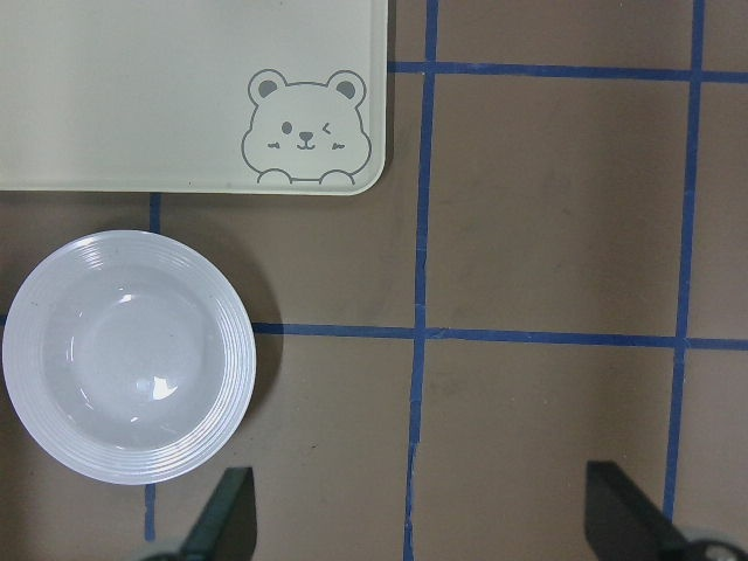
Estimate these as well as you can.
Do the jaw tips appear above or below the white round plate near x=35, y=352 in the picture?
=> In the picture, the jaw tips are below the white round plate near x=35, y=352.
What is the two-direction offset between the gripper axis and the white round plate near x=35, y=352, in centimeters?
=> You'd move 31.6 centimeters to the left and 3.7 centimeters down.
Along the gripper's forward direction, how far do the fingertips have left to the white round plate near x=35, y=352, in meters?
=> Around 0.312 meters to go.
